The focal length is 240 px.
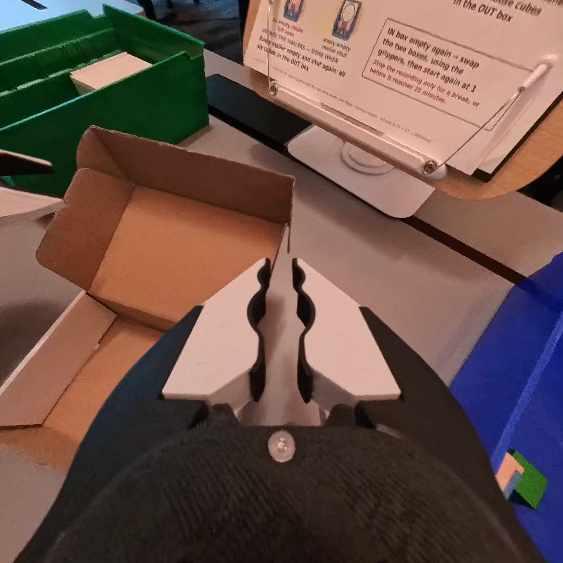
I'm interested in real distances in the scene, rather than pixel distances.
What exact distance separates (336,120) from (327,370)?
26.2 centimetres

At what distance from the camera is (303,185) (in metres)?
0.351

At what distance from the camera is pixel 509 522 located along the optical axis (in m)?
0.043

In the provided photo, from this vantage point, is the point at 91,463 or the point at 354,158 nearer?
the point at 91,463

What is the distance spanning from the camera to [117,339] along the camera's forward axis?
23.1cm

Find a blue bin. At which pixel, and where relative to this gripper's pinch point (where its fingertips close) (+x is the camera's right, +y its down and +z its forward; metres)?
(524, 365), offset (0.156, 0.069, -0.001)

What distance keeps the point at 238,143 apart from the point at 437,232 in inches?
13.04

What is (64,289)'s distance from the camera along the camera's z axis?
25.5 cm

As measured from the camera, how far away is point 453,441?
0.054 m

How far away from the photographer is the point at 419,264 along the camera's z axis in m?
0.295

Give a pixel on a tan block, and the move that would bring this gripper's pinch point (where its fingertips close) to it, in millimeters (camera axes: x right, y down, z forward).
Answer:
(507, 472), offset (156, 146, 11)

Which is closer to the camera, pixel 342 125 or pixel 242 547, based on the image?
pixel 242 547

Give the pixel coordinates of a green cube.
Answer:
[531,484]

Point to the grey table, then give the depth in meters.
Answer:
(381, 252), 0.300 meters

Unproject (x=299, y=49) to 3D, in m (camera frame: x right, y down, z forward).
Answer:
(0.019, -0.247, 0.251)

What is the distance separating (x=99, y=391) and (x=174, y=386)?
0.680ft

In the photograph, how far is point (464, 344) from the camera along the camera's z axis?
249 millimetres

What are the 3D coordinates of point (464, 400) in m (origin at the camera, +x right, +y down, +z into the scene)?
(0.144, 0.093, 0.186)

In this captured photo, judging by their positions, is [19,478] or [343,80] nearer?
[19,478]

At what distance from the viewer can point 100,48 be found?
0.386 m

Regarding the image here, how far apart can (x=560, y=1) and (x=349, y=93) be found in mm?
144
